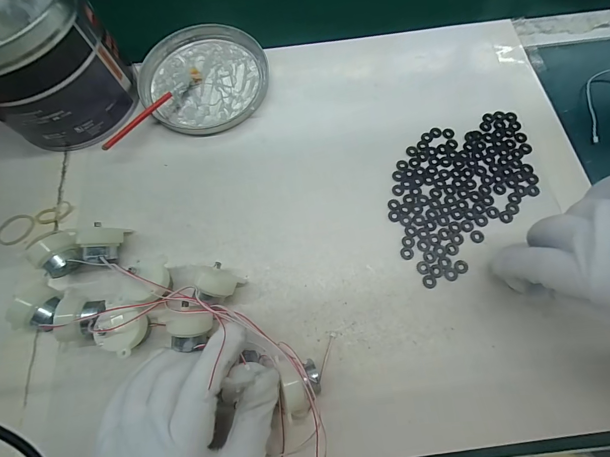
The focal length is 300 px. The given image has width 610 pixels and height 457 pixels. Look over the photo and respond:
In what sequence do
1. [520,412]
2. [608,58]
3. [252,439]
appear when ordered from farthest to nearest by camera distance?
[608,58] → [520,412] → [252,439]

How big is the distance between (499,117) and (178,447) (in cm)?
36.1

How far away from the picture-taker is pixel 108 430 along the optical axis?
18.3cm

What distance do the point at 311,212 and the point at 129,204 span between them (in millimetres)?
166

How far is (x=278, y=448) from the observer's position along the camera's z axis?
0.205m

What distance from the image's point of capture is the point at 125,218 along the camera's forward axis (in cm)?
26.8

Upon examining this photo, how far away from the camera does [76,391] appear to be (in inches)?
8.62

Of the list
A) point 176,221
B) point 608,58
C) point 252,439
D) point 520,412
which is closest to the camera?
point 252,439

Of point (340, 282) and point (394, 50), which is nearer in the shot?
point (340, 282)

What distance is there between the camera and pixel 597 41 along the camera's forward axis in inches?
12.17

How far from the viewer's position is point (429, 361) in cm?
22.0

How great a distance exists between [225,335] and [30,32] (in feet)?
0.891

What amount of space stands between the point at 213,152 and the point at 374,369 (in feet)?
0.769

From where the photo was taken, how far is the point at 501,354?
0.219 metres

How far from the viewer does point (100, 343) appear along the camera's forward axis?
20.8 centimetres

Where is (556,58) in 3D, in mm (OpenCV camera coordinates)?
(256, -173, 304)

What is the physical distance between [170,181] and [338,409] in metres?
0.237

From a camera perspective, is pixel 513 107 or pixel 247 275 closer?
pixel 247 275

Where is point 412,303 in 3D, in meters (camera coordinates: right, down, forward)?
(0.085, 0.059, 0.235)

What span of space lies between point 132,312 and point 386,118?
0.900 ft

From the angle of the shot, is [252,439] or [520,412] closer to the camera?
[252,439]

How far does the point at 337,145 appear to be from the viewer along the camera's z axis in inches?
11.29

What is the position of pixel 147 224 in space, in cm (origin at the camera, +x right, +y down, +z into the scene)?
(-14.0, -0.3, 26.5)
